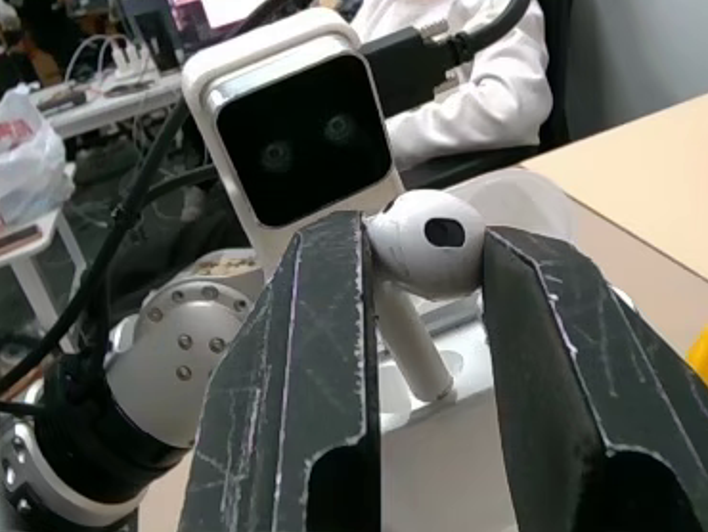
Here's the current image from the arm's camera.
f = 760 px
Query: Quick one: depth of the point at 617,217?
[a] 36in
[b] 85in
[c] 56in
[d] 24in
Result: d
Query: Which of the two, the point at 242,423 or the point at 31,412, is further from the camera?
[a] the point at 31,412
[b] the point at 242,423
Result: a
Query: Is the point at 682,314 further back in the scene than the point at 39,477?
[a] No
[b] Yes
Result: b
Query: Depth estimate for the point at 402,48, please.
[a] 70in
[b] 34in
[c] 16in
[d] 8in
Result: d
